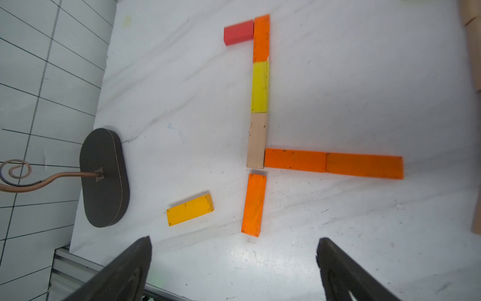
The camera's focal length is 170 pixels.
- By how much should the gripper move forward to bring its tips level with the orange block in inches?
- 5.6 inches
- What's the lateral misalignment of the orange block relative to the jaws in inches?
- right 1.2 inches
